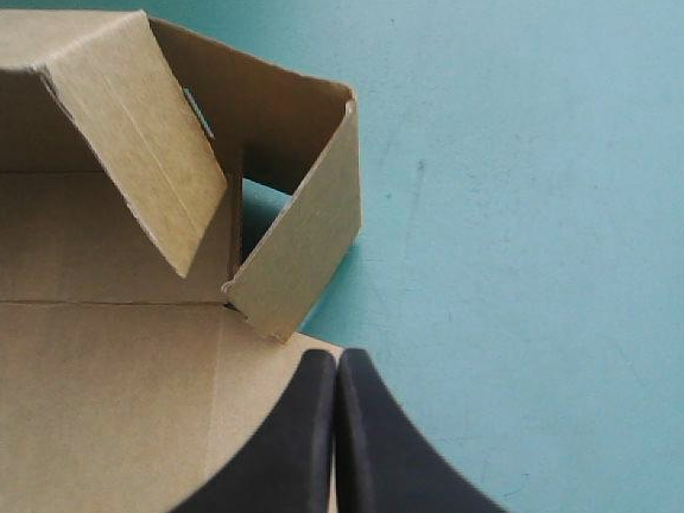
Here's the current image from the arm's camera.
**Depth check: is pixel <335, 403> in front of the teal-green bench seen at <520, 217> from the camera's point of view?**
yes

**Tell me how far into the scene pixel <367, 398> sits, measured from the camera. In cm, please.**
The camera is 9.7 centimeters from pixel <367, 398>.

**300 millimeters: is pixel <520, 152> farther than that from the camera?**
yes

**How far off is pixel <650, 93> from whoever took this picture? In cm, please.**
Pixel <650, 93> sits about 48.0 centimeters away.

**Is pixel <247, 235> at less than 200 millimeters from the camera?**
no

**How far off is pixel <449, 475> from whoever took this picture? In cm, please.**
Depth: 7.7 centimeters.

